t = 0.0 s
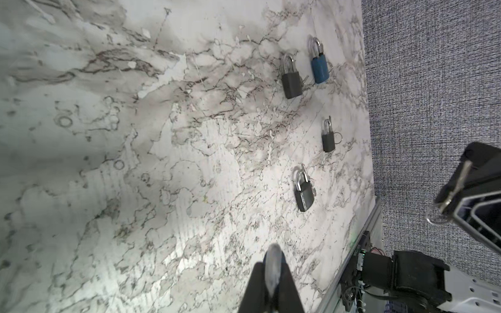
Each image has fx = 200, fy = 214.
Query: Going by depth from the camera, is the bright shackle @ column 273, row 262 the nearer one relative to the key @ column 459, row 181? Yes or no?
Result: Yes.
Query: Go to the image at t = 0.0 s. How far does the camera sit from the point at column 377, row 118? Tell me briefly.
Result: Looks like 626 mm.
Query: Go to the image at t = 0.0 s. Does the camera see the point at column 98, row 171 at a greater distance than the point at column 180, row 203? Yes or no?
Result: No.
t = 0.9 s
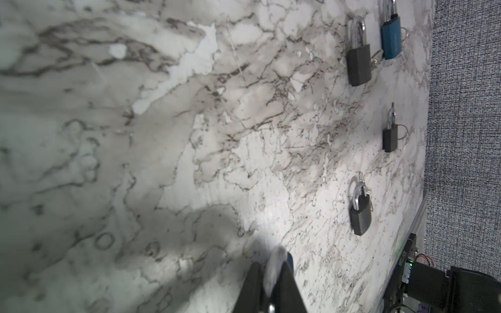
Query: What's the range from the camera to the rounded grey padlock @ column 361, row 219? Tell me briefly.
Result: 194 mm.
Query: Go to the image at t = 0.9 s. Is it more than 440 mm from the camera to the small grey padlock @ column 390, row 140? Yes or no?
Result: No.
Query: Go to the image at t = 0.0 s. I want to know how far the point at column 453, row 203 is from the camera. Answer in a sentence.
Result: It's roughly 115 mm from the lens.
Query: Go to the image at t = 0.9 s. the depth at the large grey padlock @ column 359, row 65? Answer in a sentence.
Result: That's 167 mm.
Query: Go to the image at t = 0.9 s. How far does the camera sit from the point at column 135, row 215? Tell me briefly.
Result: 77 mm or so.
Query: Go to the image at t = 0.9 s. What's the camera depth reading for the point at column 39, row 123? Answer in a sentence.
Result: The camera is 61 mm from the point at column 39, row 123.
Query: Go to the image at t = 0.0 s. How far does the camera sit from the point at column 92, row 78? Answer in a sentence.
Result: Its depth is about 121 mm.
